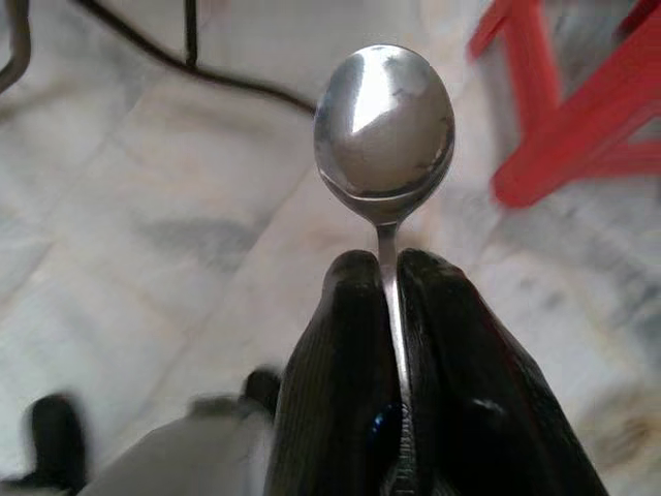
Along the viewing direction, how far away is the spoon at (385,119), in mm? roughly 110 mm
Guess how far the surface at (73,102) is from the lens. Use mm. roughly 769 mm
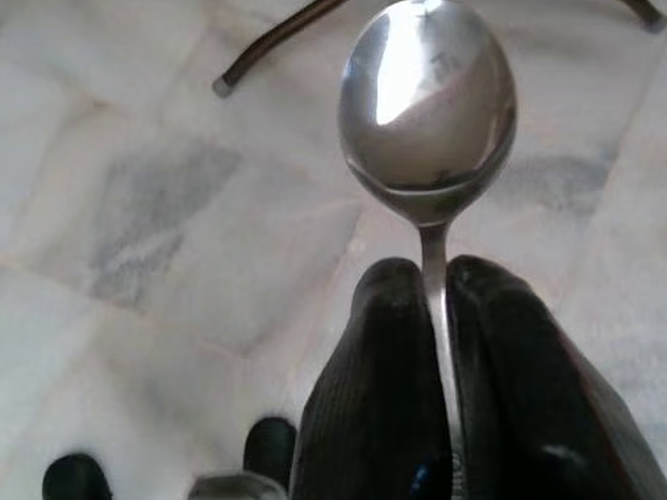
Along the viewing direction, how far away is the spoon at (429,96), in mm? roughly 108 mm
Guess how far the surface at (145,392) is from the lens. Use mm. roughly 663 mm
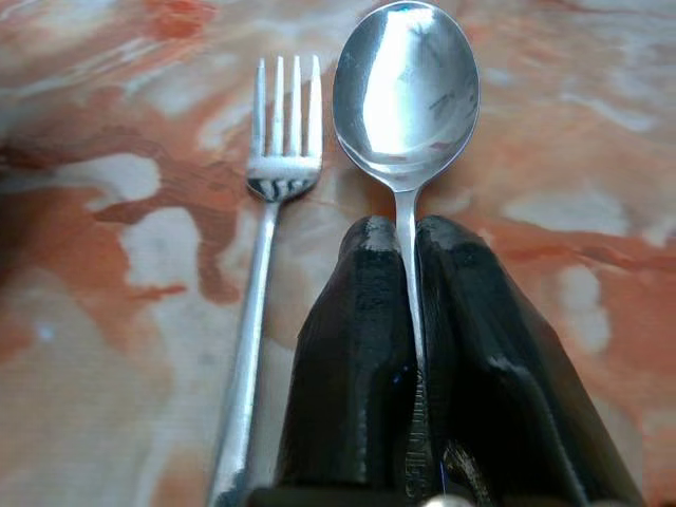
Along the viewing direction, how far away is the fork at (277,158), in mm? roughly 137 mm
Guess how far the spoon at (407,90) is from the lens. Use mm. roughly 133 mm
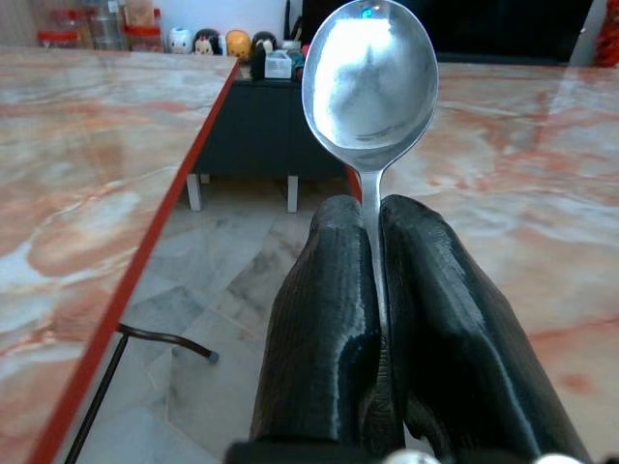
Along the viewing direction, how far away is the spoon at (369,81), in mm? roughly 121 mm
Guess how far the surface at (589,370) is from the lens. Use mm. roughly 188 mm
